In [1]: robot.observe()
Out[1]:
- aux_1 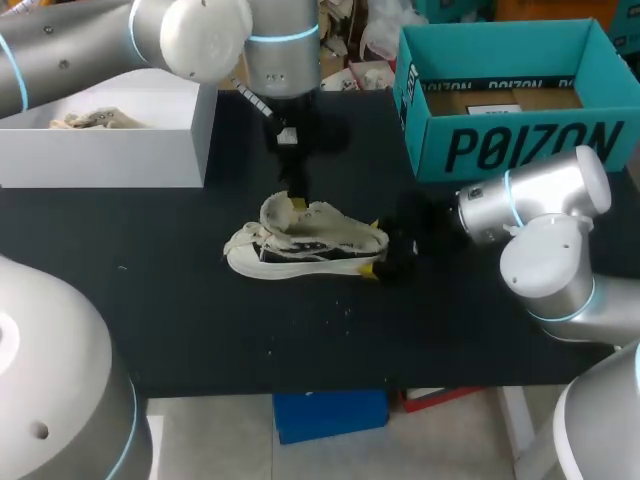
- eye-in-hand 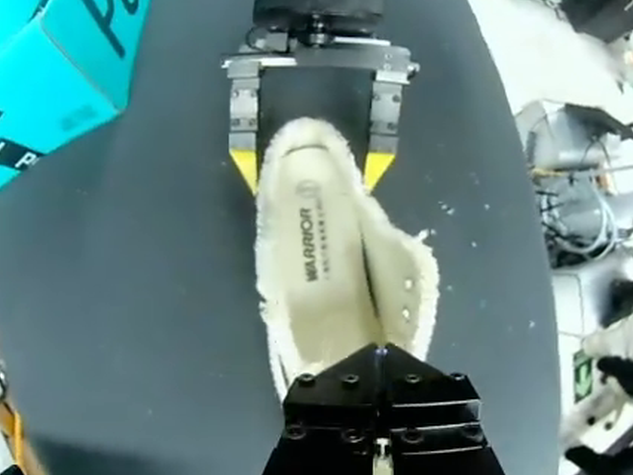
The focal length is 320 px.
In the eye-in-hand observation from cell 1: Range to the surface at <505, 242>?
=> 25.5 centimetres.
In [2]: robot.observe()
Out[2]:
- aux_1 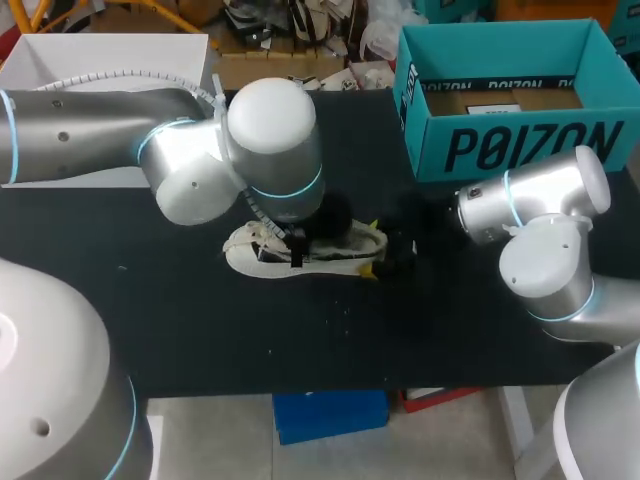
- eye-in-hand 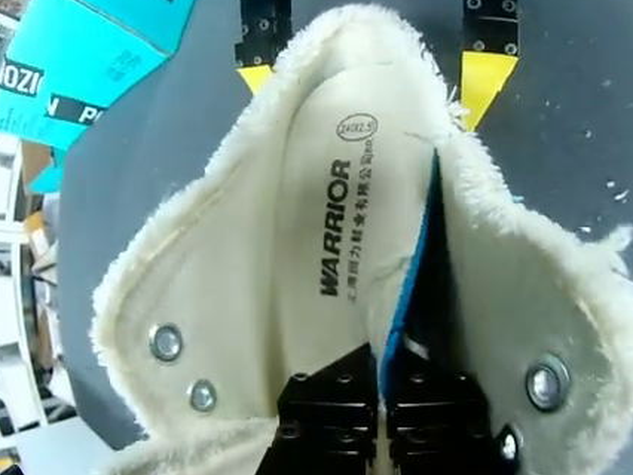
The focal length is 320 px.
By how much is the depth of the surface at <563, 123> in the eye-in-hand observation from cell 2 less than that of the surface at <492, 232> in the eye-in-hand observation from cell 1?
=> 15.6 centimetres.
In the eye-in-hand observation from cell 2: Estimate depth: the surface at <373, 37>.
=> 10.2 centimetres.
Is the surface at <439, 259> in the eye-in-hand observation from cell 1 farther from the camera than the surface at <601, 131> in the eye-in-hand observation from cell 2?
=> Yes.
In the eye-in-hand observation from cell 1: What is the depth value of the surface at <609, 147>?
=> 68.8 centimetres.
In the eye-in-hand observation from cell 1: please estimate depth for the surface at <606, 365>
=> 83.6 centimetres.
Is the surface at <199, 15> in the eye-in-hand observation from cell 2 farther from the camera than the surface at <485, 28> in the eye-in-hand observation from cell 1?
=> No.
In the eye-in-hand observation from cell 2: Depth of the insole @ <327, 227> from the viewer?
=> 11.1 centimetres.
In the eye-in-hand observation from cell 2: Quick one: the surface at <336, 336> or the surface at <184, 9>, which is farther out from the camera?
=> The surface at <184, 9>.
